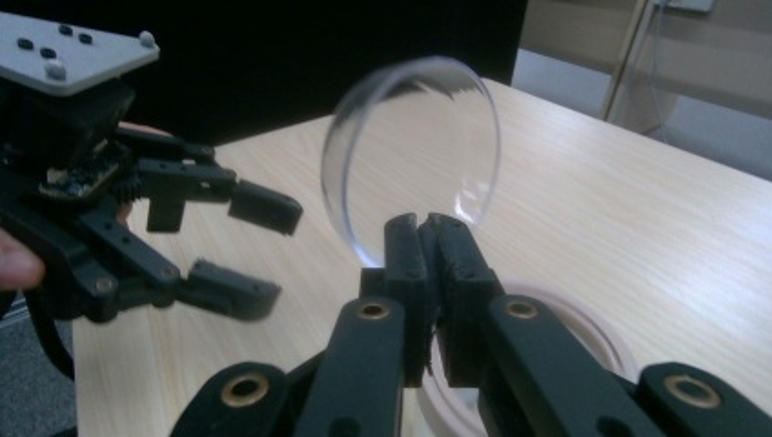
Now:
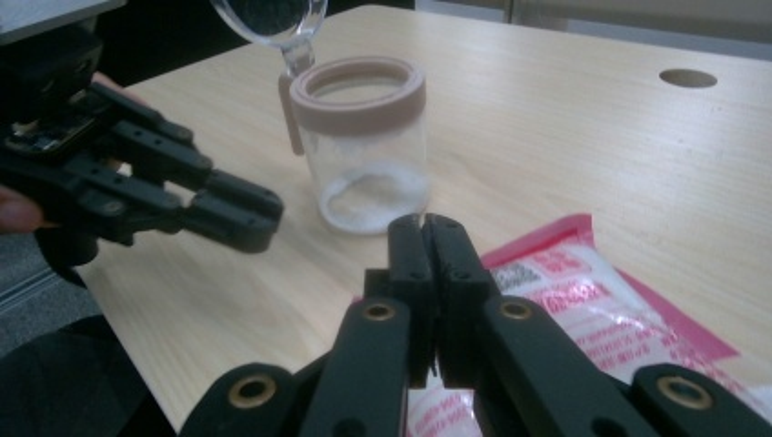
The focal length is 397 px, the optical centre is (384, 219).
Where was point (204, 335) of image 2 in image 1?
out of view
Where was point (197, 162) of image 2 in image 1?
moved
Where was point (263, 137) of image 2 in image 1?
[343, 272]
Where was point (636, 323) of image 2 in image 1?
out of view
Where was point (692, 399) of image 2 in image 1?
on the gripper
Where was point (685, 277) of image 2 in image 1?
out of view
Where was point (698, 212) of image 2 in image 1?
out of view
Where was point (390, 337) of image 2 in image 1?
on the gripper
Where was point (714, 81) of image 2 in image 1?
out of view
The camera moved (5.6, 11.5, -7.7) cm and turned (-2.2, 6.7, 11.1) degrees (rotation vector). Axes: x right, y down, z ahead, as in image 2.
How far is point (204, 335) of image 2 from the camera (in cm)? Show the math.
In image 1: out of view, so can't triangulate
Estimated depth ~ 21.3 cm
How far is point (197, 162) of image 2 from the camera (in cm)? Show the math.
In image 1: it moved, so can't triangulate
Estimated depth ~ 20.7 cm
